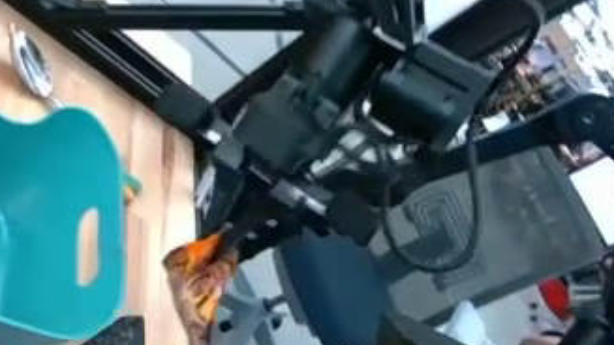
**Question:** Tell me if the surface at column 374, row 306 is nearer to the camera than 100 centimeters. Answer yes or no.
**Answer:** No

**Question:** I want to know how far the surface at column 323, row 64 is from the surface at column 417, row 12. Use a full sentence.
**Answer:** Measured in 3D, the distance from the surface at column 323, row 64 to the surface at column 417, row 12 is 7.0 centimeters.

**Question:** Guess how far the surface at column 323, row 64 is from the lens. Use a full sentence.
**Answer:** In this image, the depth of the surface at column 323, row 64 is roughly 44.7 centimeters.

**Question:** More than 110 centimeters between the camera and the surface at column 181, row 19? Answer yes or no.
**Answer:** No

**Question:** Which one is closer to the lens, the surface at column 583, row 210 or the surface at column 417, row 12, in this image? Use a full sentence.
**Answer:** Of the surface at column 583, row 210 and the surface at column 417, row 12, the lower depth value goes to the surface at column 417, row 12.

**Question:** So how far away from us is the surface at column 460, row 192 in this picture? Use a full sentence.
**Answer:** Seen from the camera, the surface at column 460, row 192 lies at a depth of 197.1 centimeters.

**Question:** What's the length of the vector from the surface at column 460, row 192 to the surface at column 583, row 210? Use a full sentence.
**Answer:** The distance of the surface at column 460, row 192 from the surface at column 583, row 210 is about 33.6 centimeters.

